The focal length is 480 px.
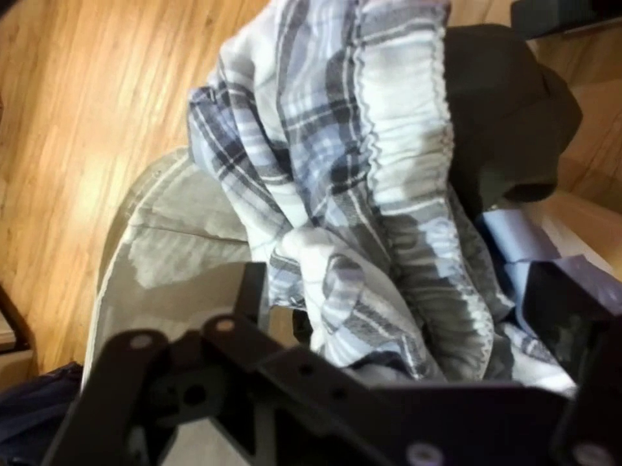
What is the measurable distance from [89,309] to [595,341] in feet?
6.160

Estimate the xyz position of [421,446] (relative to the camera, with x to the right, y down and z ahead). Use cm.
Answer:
(1.6, 3.1, 7.0)

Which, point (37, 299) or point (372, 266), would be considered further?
point (37, 299)

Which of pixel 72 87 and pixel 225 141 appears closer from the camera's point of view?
pixel 225 141

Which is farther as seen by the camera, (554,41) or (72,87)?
(72,87)

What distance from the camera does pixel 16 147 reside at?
2.089 meters

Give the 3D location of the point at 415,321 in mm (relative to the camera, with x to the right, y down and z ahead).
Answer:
(46, 39, 210)

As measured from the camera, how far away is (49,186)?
6.293 feet

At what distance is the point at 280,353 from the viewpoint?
0.097m

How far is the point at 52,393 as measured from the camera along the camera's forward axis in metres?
1.621

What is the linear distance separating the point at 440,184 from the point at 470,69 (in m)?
0.116

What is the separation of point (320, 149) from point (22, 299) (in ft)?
7.290

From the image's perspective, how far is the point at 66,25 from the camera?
1877mm

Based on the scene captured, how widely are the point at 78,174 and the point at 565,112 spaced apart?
1.797 m

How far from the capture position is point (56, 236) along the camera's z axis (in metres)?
1.884

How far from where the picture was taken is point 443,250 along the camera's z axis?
0.197 m

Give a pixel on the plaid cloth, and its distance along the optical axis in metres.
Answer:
(333, 162), 0.206 metres

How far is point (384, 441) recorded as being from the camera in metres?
0.071
